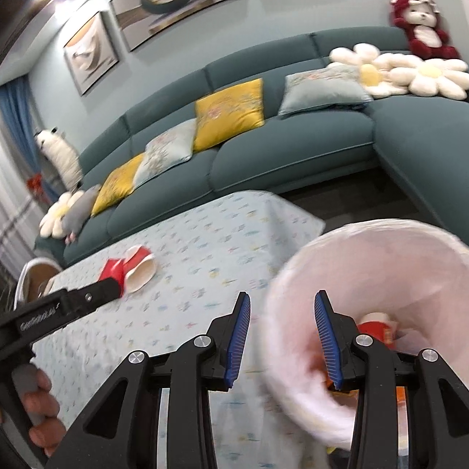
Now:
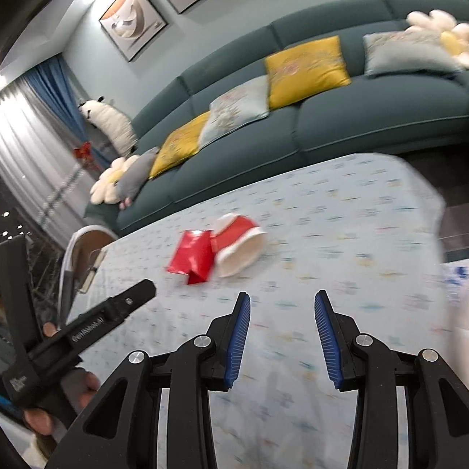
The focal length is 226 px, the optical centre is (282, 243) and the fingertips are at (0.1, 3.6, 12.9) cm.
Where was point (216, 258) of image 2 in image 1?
[124, 279]
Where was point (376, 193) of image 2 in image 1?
[236, 223]
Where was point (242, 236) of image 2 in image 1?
[141, 261]
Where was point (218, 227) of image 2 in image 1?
[128, 256]
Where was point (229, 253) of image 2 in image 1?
[131, 274]
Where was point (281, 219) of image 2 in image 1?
[171, 248]
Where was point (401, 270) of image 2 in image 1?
[235, 278]
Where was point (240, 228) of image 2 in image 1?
[141, 255]
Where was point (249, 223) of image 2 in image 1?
[146, 252]
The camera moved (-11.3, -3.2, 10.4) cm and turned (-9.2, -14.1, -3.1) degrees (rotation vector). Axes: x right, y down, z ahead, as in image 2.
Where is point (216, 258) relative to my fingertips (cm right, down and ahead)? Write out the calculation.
Same point in image 1: (124, 279)
Lens distortion: too large to triangulate
Estimated depth ≈ 31.2 cm
Right of the camera ≈ -9.3 cm
Down from the camera ≈ 2.2 cm
From the fingertips = (right, down, depth) − fingertips = (-9.3, 2.2, 31.2) − (0.1, 3.6, 12.9) = (-9.4, -1.4, 18.3) cm
Between the fingers? no
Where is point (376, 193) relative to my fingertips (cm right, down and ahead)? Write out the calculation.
Same point in image 1: (236, 223)
Lens distortion: too large to triangulate
Estimated depth ≈ 29.3 cm
Right of the camera ≈ 13.3 cm
Down from the camera ≈ -7.1 cm
From the fingertips = (right, down, depth) − fingertips = (13.3, -7.1, 29.3) − (0.1, 3.6, 12.9) = (13.2, -10.7, 16.4) cm
Between the fingers? no
